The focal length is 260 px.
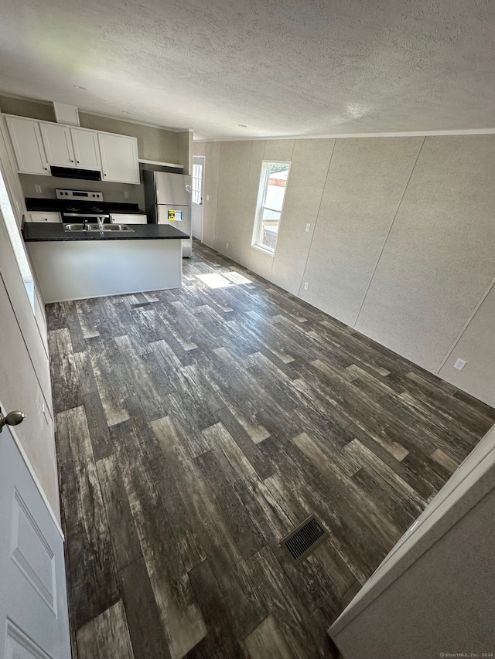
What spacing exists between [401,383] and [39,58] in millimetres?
4498

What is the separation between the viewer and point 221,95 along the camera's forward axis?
7.89 ft

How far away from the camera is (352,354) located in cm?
326

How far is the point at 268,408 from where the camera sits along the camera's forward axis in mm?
2314

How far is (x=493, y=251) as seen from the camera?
250cm

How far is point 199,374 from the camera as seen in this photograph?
102 inches

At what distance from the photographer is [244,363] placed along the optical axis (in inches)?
111

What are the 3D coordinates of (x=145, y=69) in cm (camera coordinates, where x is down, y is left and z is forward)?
(-201, 79, 198)

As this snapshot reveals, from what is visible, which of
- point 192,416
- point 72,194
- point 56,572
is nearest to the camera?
point 56,572

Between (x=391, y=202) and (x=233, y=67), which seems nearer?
(x=233, y=67)

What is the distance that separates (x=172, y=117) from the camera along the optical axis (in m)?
3.82

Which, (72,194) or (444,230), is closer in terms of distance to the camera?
(444,230)

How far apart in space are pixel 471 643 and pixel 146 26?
2725 mm

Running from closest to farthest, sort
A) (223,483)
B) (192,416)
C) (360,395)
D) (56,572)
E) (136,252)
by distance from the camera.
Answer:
1. (56,572)
2. (223,483)
3. (192,416)
4. (360,395)
5. (136,252)

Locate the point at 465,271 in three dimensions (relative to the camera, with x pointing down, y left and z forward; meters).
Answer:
(-0.61, -2.27, 2.69)

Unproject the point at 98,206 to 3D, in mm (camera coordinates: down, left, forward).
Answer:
(-2370, 2869, 4961)

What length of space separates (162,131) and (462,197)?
5196 mm

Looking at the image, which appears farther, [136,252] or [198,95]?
[136,252]

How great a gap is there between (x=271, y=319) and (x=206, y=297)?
1149 mm

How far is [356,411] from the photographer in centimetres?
242

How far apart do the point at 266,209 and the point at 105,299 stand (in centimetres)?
339

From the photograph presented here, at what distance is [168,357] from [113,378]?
1.85 feet

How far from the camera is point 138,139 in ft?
16.0
